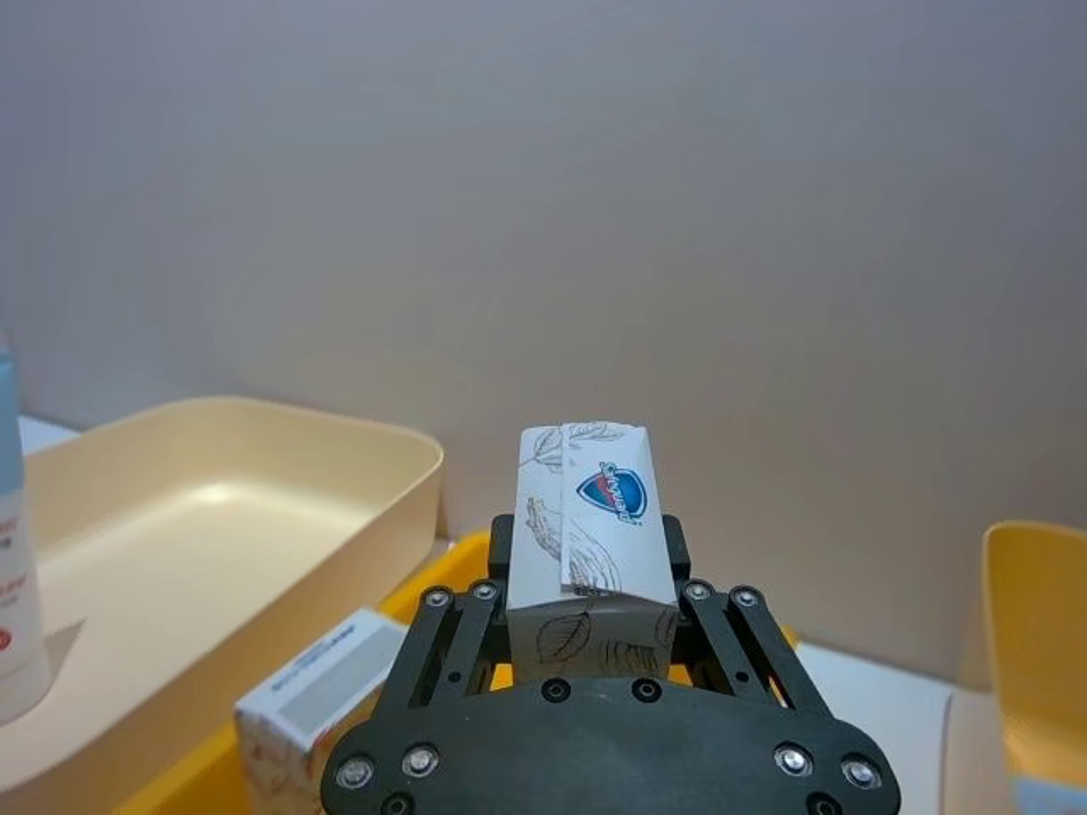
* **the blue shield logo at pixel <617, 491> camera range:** 16cm.
